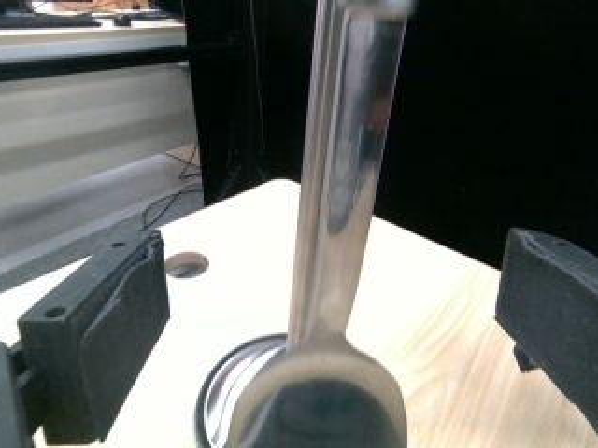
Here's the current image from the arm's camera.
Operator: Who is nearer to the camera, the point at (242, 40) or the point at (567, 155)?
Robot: The point at (567, 155).
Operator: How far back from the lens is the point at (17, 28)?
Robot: 49.7 in.
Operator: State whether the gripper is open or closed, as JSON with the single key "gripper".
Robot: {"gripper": "open"}
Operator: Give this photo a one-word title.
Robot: Reflection
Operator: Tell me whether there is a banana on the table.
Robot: No, there isn't.
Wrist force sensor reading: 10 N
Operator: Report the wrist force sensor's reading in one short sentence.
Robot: The wrist force sensor reads 10 N.
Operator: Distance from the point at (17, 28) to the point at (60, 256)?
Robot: 31.5 in.
